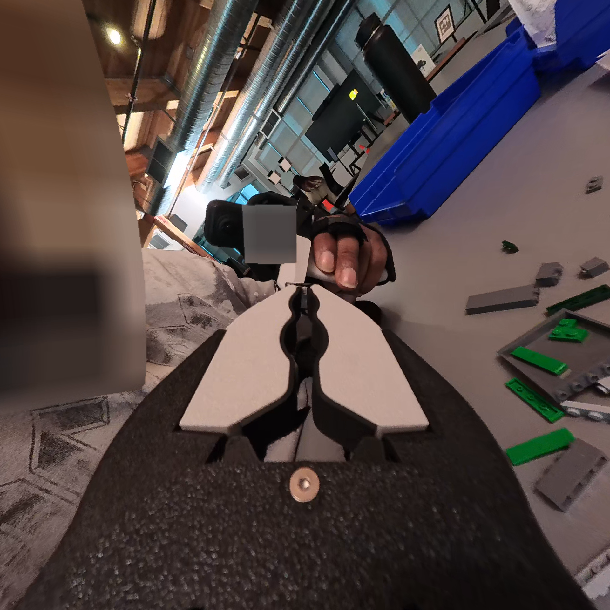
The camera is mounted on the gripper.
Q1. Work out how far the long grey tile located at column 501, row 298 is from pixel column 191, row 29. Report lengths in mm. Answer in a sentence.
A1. The long grey tile located at column 501, row 298 and pixel column 191, row 29 are 4844 mm apart.

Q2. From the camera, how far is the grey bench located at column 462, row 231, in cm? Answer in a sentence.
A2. Along the camera's viewing axis, the grey bench located at column 462, row 231 is 33.2 cm out.

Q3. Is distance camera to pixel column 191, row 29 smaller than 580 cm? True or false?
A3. True

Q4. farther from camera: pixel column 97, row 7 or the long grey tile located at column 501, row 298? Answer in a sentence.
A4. Given pixel column 97, row 7 and the long grey tile located at column 501, row 298, the farther one from the lens is pixel column 97, row 7.

